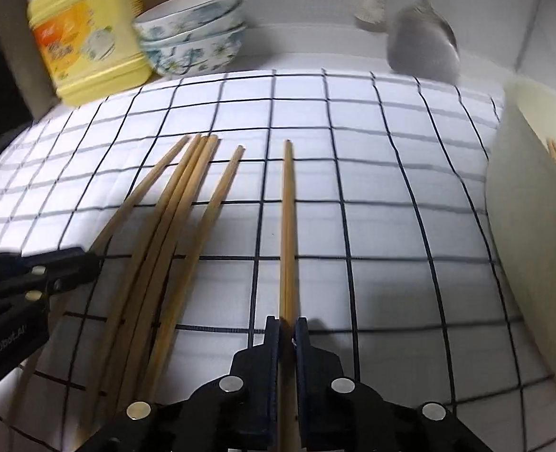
Question: what is distance between the loose chopsticks at (165, 221) and the point at (408, 23)
Answer: 314 mm

Question: what is distance between the point at (320, 229) and the point at (263, 292)
Answer: 48 mm

Question: what is distance between the point at (461, 98) and the point at (354, 412)
Answer: 305 mm

Question: what is distance between the point at (147, 221) and the point at (329, 249)
Answer: 108 mm

Question: i need the depth for the loose chopsticks at (165, 221)
Answer: 164 mm

Question: How far is the point at (320, 229) from where the picture was taken?
Answer: 159 mm

Question: For this image, determine the depth of the point at (263, 292).
Answer: 137 mm

